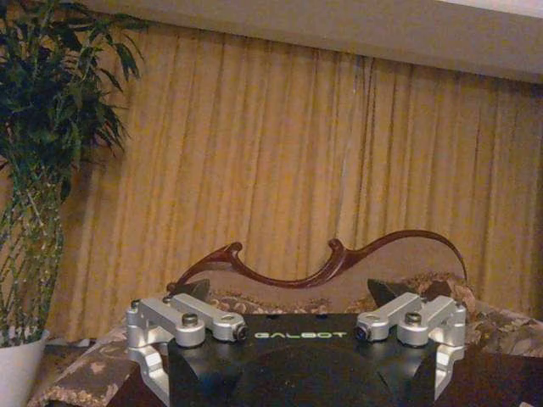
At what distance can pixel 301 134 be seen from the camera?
95.59 inches

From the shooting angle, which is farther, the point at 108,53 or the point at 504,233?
the point at 504,233

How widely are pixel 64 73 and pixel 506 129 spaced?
9.917 ft

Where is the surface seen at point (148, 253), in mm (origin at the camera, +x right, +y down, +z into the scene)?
(-862, 321, 2322)

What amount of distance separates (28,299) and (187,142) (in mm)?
1312

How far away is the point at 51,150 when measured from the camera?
1614 mm

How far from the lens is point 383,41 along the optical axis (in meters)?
2.207

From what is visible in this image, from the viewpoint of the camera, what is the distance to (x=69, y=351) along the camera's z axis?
2230 millimetres

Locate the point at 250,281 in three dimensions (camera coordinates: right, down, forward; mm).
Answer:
(-115, 397, 1816)

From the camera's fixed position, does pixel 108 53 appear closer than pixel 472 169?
Yes

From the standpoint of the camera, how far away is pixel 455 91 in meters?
2.577

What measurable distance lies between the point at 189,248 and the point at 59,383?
153.8 cm

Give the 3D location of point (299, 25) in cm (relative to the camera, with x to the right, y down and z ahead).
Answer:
(17.4, -117.3, 212.7)

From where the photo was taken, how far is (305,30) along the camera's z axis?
218.0 centimetres

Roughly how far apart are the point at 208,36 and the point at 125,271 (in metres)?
1.765

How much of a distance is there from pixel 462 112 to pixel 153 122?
2327 millimetres

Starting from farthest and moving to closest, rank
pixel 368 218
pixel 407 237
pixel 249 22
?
pixel 368 218, pixel 249 22, pixel 407 237

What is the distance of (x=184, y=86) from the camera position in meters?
2.362

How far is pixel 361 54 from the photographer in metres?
2.420

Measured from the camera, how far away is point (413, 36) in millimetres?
2090

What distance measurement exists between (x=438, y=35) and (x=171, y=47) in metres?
1.769

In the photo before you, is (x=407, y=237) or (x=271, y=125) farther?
(x=271, y=125)

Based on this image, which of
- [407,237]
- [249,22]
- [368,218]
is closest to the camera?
[407,237]
